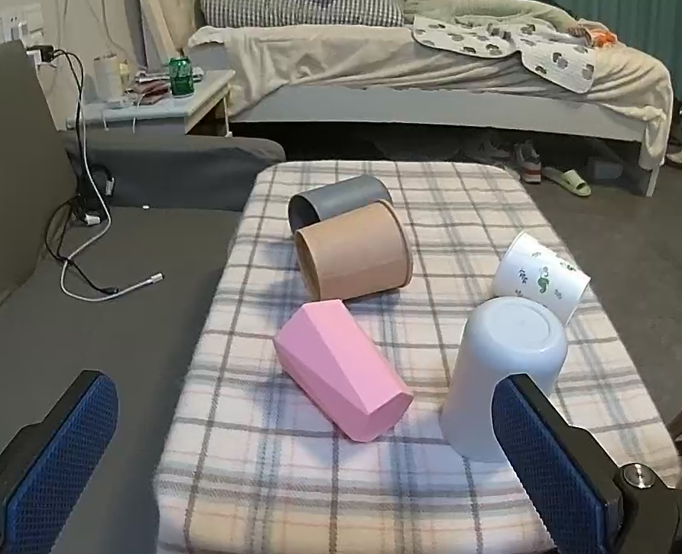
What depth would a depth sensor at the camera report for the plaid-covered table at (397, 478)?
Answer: about 30.1 cm
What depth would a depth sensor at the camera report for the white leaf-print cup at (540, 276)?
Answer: about 40.1 cm
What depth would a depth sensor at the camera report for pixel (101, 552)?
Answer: about 41.4 cm
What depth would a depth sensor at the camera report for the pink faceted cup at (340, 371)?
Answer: about 31.3 cm
